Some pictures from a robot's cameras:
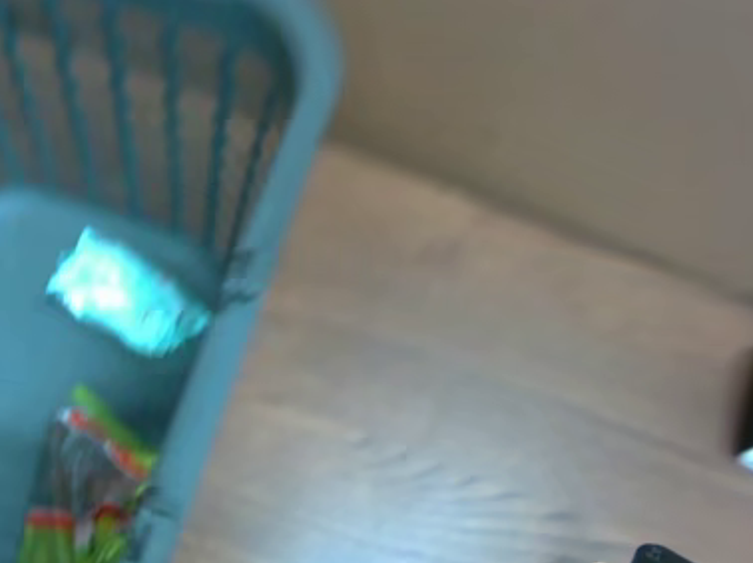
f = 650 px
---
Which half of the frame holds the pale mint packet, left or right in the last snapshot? left
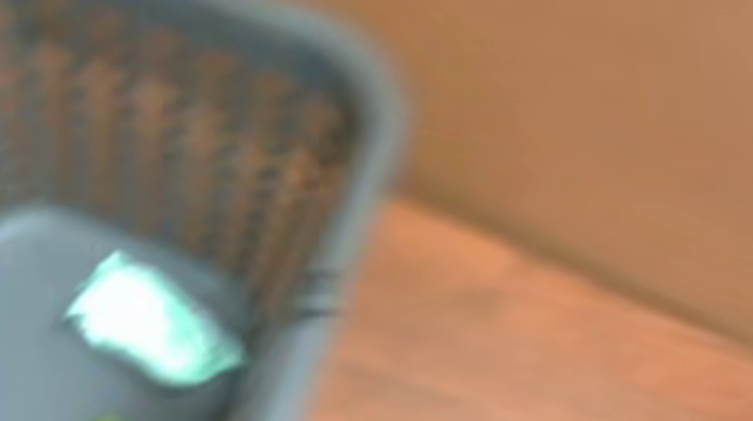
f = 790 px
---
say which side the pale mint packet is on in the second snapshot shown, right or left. left
